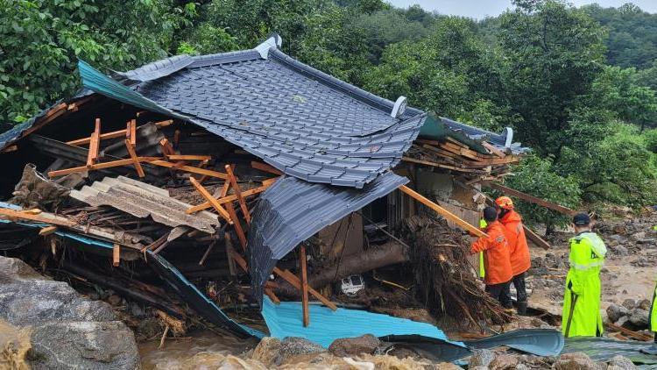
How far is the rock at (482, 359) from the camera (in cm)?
481.6
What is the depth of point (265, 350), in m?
4.480
